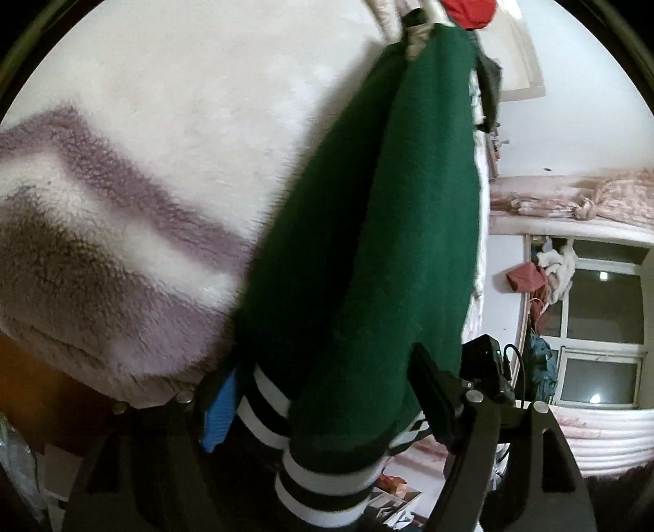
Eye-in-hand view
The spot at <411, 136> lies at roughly 10.7 cm from the camera.
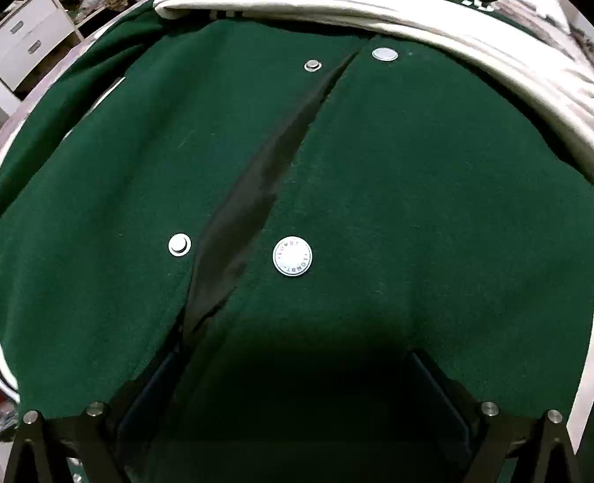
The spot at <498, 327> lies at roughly 8.8 cm from the camera.
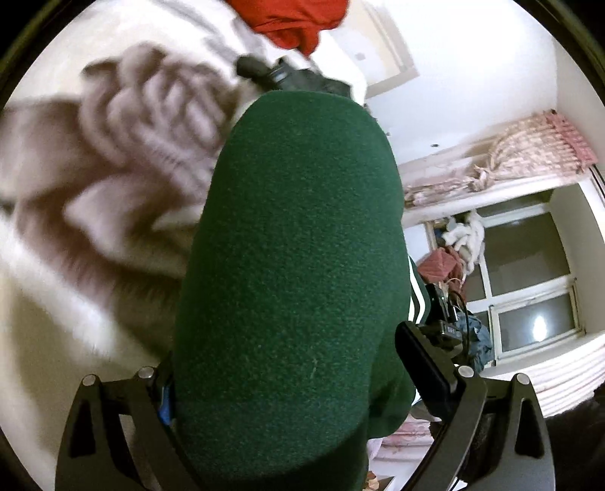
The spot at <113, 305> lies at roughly 12.1 cm from the camera.
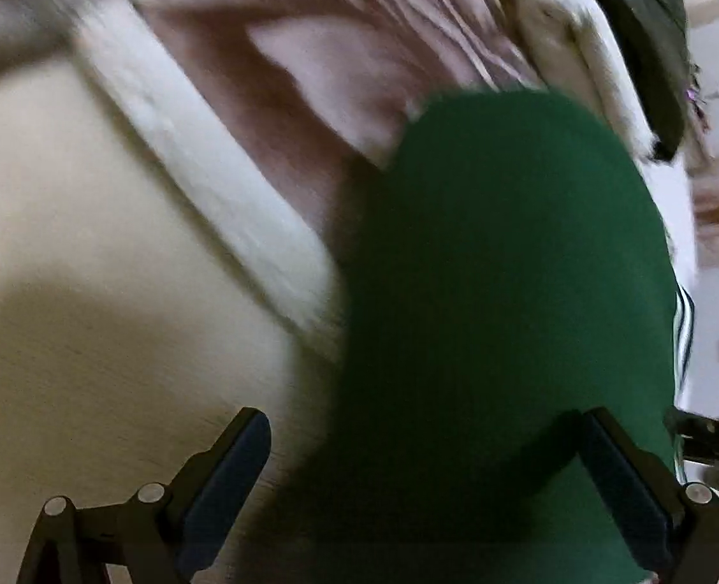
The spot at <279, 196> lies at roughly 12.8 cm from the camera.
